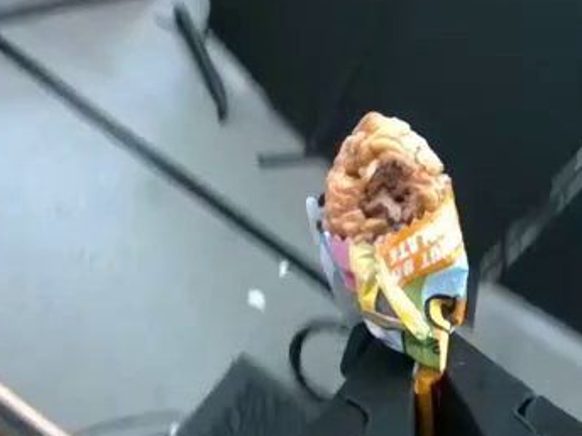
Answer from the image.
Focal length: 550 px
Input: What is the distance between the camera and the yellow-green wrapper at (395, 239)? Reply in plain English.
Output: That's 0.3 feet.
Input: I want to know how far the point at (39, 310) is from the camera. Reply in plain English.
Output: 4.9 feet from the camera.
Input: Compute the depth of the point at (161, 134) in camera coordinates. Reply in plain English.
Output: I'd estimate 7.0 feet.
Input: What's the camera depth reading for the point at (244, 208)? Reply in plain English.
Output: About 6.6 feet from the camera.
